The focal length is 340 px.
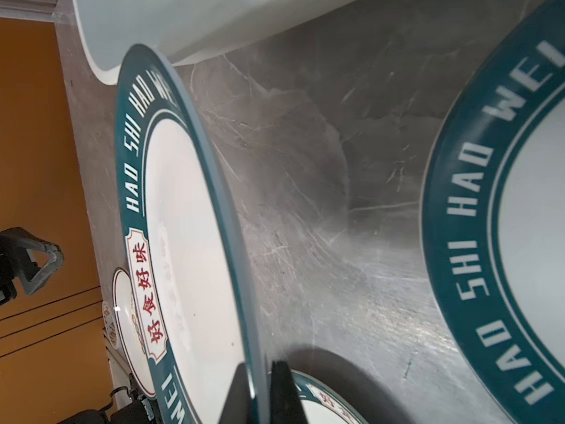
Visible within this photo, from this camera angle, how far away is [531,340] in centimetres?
15.0

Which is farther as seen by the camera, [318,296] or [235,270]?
[318,296]

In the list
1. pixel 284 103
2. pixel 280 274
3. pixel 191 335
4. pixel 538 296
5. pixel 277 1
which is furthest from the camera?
pixel 280 274

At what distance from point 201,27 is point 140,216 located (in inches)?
4.55

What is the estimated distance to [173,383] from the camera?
0.617ft

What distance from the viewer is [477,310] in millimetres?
158

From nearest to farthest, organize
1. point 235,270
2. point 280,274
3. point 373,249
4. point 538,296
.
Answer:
point 235,270 < point 538,296 < point 373,249 < point 280,274

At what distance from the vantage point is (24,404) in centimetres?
72.9

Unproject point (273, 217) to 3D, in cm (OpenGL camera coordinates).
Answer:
(-0.8, -0.3, -26.4)

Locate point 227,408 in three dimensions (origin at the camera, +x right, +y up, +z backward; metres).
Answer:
(-0.012, -0.041, -0.077)

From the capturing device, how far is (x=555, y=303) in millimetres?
145

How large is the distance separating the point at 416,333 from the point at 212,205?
0.161 meters

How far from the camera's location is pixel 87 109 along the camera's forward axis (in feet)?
1.967

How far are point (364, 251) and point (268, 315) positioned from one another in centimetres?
12.0

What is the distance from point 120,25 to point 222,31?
0.658ft

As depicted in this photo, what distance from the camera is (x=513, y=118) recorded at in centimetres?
13.5

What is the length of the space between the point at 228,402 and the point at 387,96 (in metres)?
0.154

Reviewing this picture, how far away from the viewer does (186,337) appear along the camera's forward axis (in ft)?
0.596

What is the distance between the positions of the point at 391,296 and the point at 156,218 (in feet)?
0.462

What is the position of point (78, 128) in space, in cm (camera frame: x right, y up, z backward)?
(-42.9, 16.5, -67.3)

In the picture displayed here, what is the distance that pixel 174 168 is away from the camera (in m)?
0.152

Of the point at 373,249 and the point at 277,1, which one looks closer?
the point at 277,1

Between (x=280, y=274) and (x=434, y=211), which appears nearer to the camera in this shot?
(x=434, y=211)
